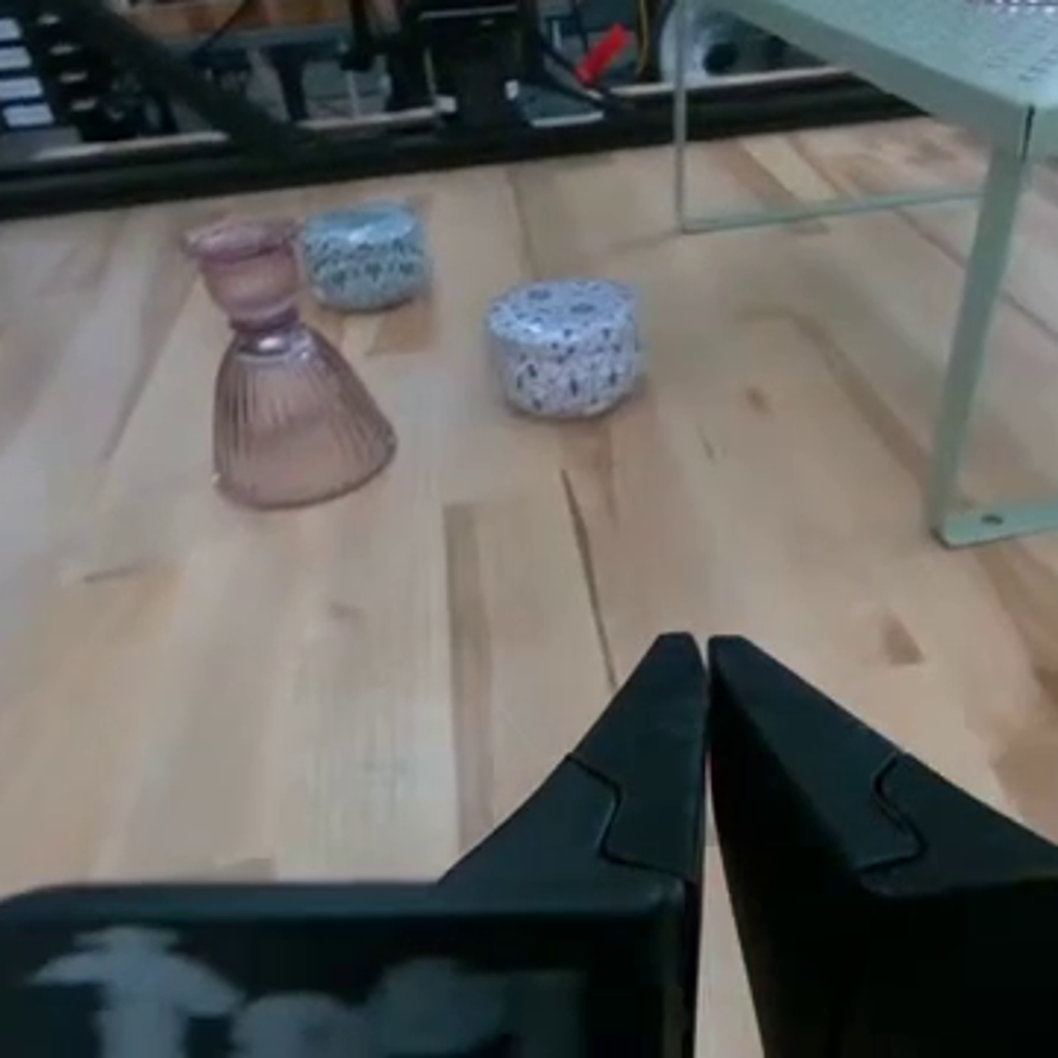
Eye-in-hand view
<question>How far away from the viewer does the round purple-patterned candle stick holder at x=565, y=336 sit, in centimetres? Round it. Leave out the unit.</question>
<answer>36</answer>
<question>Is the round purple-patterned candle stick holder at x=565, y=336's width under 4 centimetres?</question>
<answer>no</answer>
